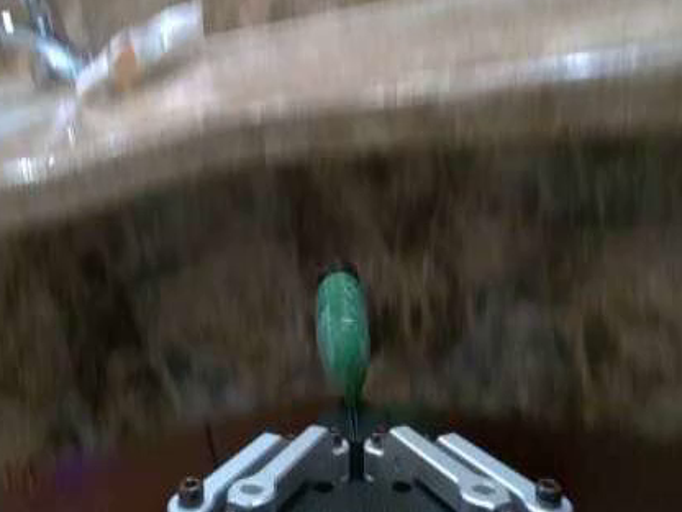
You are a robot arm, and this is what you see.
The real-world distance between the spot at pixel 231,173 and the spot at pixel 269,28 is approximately 16.1 inches.
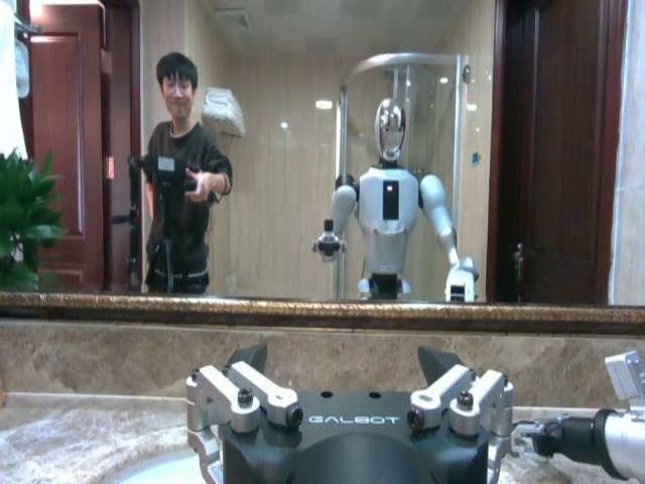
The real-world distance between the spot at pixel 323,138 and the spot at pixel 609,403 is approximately 100.4 inches.
